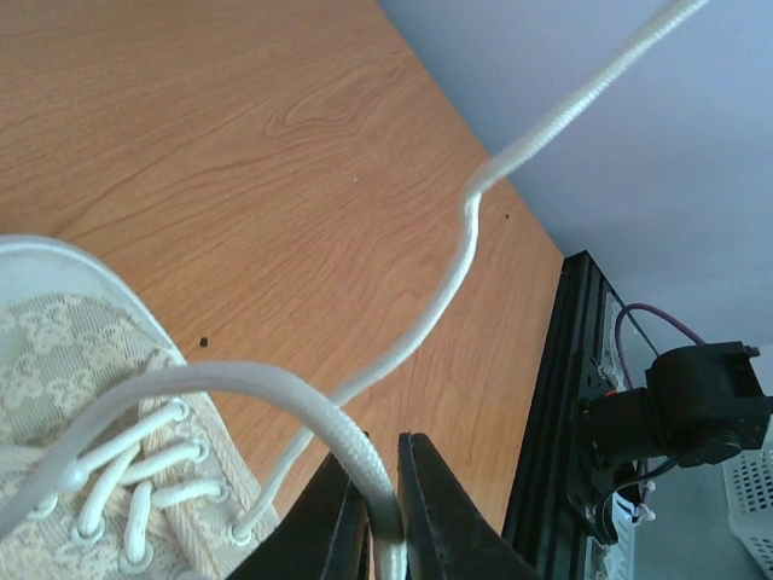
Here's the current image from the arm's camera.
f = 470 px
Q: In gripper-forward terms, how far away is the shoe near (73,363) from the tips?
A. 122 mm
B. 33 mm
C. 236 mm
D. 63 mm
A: D
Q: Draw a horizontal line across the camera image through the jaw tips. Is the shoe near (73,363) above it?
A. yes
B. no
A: A
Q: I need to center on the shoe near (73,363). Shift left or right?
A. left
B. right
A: A
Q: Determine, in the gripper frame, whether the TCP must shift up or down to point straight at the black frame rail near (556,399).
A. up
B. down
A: B
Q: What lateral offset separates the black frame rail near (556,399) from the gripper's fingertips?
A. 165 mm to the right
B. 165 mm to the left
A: A
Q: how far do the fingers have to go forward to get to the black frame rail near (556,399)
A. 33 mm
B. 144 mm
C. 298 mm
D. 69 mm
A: C
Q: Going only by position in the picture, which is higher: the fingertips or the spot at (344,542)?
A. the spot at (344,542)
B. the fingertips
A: B
